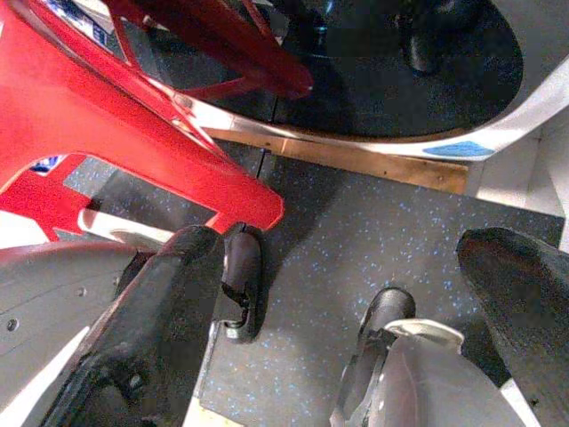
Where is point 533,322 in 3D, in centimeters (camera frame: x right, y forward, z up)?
(4.9, 7.1, -2.2)

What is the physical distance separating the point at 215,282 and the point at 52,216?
69.4 cm

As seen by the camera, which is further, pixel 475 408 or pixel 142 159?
pixel 142 159

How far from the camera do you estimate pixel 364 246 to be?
0.594m

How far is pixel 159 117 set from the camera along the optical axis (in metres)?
0.341

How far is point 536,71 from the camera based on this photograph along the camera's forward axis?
251 millimetres

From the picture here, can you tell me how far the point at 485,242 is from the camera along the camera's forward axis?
8.8cm

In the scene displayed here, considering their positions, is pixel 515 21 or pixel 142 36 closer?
pixel 515 21

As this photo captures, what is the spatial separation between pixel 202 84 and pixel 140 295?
0.627 metres

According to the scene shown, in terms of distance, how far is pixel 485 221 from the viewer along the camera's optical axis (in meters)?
0.552

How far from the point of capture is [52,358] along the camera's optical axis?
0.206 meters

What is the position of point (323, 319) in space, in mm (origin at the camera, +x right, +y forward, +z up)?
(64, 600, -184)

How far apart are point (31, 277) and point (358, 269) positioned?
47.8 centimetres

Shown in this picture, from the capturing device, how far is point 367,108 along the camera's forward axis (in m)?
0.543

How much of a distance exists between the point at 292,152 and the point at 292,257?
0.202 metres

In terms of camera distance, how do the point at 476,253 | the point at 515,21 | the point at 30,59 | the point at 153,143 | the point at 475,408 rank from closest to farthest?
the point at 476,253 → the point at 475,408 → the point at 515,21 → the point at 30,59 → the point at 153,143

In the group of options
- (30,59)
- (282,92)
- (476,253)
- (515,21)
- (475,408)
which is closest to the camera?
(476,253)

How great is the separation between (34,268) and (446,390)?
8.68 inches

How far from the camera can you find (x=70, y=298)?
0.720ft

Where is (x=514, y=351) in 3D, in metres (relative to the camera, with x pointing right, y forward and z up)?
(0.050, 0.078, -0.031)

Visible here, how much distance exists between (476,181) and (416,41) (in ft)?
1.041

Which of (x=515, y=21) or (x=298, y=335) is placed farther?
(x=298, y=335)

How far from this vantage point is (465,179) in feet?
2.045
